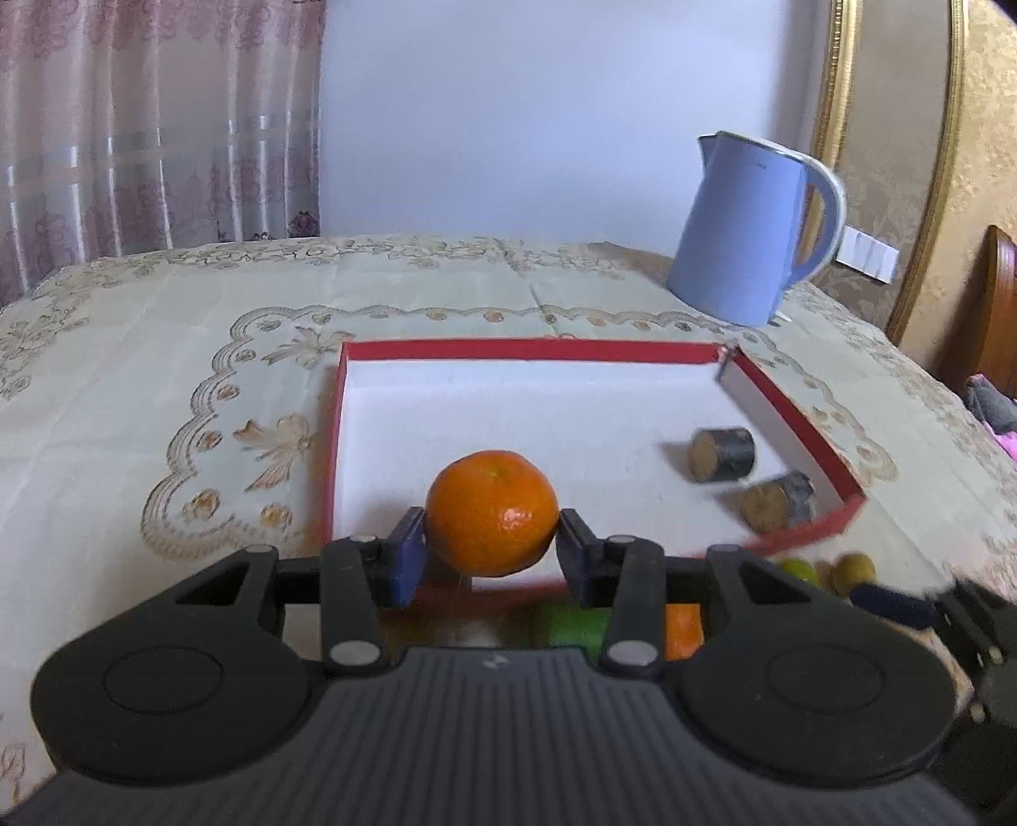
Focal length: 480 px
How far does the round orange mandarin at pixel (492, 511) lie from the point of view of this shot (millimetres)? around 132 millimetres
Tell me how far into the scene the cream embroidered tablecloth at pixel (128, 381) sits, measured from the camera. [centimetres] around 28.7 centimetres
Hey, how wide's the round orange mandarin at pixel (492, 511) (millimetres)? around 40 millimetres
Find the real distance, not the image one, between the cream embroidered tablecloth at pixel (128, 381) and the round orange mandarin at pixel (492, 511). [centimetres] around 32.9 centimetres
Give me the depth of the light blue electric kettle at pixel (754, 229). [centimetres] around 46.7 centimetres
